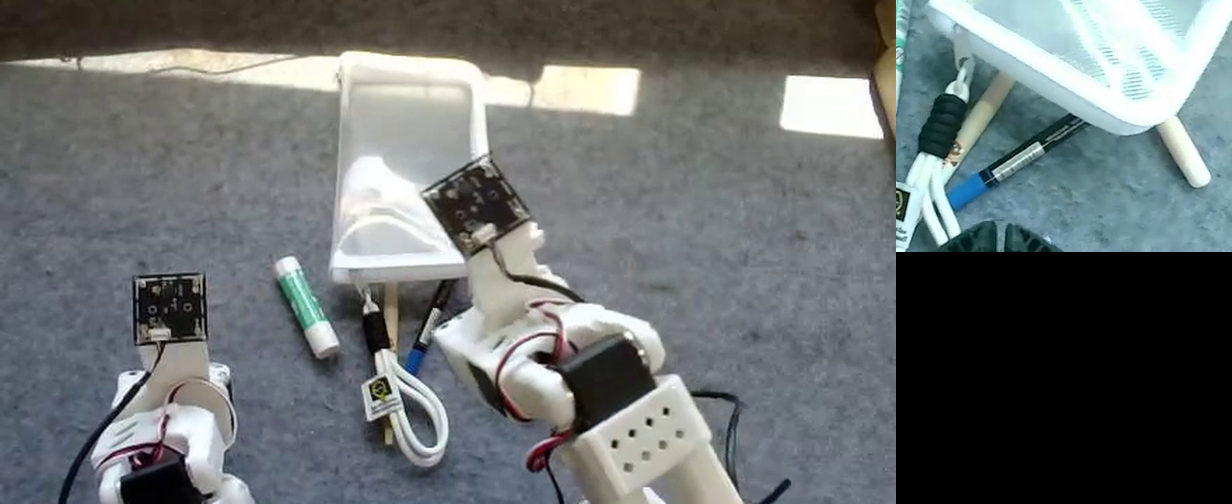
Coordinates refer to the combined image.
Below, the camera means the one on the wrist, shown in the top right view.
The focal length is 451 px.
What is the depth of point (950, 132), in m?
0.217
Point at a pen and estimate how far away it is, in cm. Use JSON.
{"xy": [1018, 160], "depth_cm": 22.7}
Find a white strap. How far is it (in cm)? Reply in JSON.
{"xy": [928, 199], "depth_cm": 21.6}
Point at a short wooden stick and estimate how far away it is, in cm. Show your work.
Location: (1184, 151)
Opposite edges: (1174, 159), (1195, 147)
Span in pixels = √((1195 − 1174)² + (159 − 147)²) = 24 px
True span ≈ 1.2 cm
Depth = focal length × true span ÷ span in pixels = 451 × 1.2 ÷ 24 = 22.5 cm
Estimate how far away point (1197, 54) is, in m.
0.204
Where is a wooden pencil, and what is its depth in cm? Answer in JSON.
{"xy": [984, 118], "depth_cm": 23.3}
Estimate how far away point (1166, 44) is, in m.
0.212
